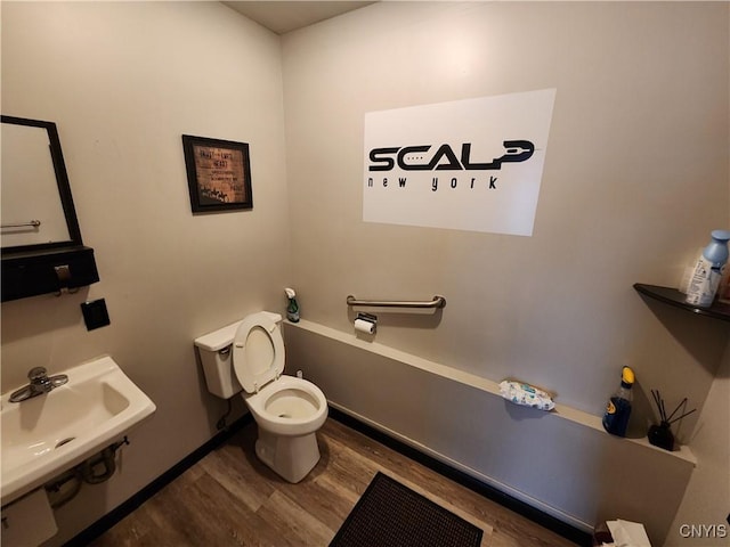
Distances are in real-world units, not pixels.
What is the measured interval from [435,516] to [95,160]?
2.27 meters

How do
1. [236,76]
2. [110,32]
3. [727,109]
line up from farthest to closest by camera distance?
[236,76]
[110,32]
[727,109]

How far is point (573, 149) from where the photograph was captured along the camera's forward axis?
117 cm

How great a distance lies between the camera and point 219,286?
67.9 inches

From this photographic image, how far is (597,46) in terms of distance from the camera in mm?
1069

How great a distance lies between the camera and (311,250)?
2016 mm

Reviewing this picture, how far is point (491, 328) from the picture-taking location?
149 centimetres

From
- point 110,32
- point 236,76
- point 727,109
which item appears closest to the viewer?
point 727,109

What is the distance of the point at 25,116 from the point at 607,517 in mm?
2803

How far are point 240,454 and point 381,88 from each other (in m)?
2.30

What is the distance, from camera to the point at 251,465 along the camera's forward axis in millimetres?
1779

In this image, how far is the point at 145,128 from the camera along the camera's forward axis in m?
1.30

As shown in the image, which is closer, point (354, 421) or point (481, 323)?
point (481, 323)

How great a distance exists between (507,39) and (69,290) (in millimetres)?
1983

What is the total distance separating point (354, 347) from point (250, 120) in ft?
4.92

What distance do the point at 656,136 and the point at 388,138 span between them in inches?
41.9

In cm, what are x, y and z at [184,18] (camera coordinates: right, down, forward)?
(-83, -117, 135)

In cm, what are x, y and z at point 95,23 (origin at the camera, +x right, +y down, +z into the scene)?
(-102, -95, 111)

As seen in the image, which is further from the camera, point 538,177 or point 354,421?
point 354,421

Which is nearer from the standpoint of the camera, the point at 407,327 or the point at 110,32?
the point at 110,32

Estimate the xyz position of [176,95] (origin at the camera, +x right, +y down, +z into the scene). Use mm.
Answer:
(-886, -838, 1383)

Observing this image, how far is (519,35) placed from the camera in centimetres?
118

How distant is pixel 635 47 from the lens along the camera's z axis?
102cm
